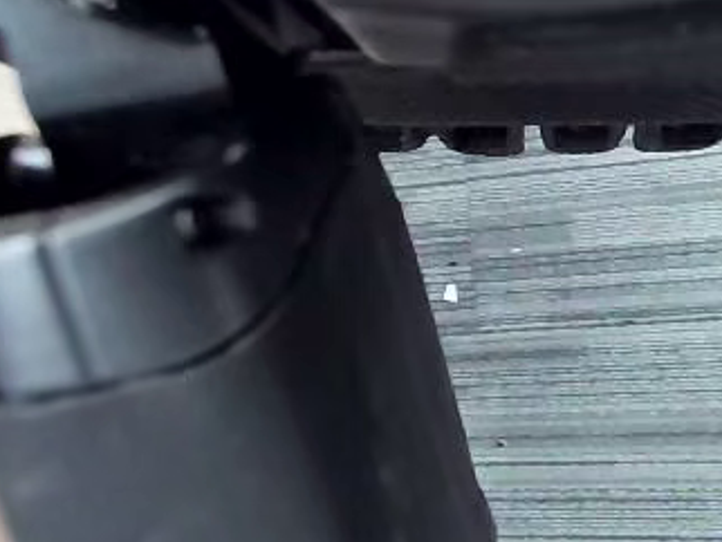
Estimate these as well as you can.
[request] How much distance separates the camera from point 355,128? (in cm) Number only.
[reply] 7
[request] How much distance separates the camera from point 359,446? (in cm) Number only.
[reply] 5
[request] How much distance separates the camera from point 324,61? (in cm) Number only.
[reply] 6
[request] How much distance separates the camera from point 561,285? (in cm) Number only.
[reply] 59
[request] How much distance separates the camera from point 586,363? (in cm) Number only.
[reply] 58
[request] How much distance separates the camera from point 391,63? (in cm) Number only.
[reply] 7
